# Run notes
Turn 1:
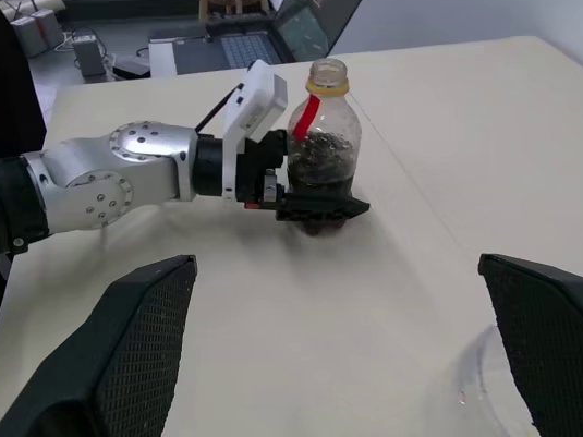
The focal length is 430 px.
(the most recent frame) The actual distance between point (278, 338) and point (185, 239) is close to 5.3 inches.
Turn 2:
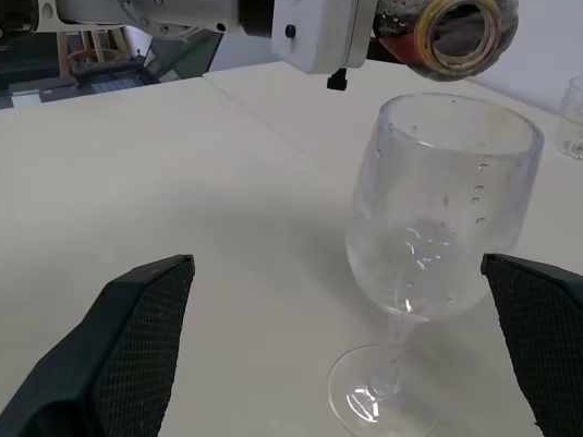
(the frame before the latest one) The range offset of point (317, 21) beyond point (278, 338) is 24.0 inches.
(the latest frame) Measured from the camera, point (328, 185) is 17.3 inches away.
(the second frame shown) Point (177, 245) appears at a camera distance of 14.2 inches.
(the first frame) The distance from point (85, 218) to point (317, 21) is 30.5 inches.
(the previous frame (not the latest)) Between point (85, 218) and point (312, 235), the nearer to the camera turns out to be point (85, 218).
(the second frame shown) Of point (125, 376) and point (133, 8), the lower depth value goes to point (125, 376).
